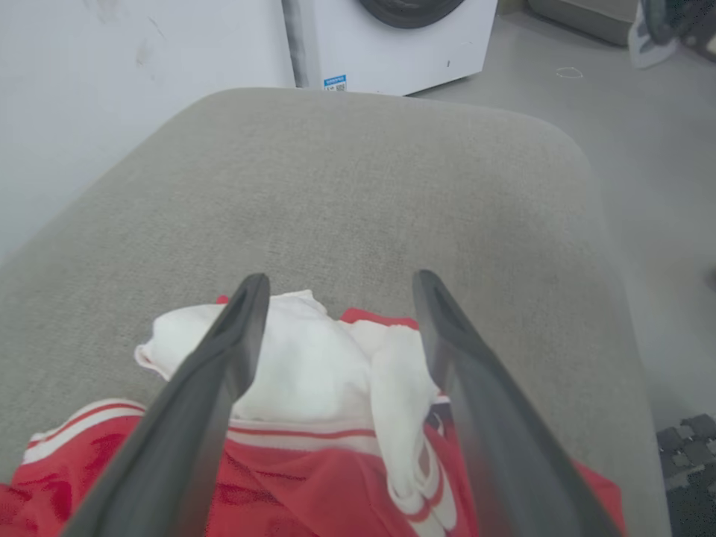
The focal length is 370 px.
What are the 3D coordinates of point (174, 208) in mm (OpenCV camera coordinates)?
(-167, -55, 326)

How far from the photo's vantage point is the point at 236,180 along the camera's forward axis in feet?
1.148

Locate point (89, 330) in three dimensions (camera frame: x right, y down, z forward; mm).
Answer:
(-181, 42, 241)

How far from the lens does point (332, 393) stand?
14.9 cm

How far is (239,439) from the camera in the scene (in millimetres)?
152

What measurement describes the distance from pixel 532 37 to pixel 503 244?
2185mm

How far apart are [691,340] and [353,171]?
84.8 cm

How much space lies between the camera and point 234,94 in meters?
0.517

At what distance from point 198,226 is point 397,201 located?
172 millimetres

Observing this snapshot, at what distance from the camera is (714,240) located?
3.166 ft

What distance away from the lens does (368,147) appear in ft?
1.259

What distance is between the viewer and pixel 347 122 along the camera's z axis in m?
0.426

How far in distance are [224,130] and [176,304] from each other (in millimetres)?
264

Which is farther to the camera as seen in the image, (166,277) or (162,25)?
(162,25)

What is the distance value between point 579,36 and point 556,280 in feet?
7.611

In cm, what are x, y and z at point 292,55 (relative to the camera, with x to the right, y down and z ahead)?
(-19.0, -62.0, 102.8)

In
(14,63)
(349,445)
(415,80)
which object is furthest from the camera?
(415,80)

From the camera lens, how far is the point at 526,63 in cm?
168.2

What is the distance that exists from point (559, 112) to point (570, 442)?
60.08 inches

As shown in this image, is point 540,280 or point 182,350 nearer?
point 182,350

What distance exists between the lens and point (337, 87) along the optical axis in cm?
103.6

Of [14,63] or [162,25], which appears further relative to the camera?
[162,25]

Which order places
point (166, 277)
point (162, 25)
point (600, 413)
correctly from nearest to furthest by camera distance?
point (600, 413)
point (166, 277)
point (162, 25)
